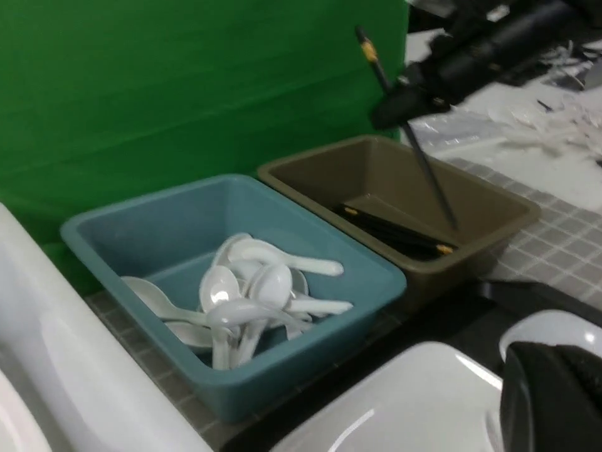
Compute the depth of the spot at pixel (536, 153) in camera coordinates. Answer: ~101.6 centimetres.
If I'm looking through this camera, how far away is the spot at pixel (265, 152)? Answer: ~75.6 centimetres.
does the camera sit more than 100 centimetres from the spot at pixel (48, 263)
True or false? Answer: False.
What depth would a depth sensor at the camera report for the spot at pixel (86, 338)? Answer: ~37.9 centimetres.
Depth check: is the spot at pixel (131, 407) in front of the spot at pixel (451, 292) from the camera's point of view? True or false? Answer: True.
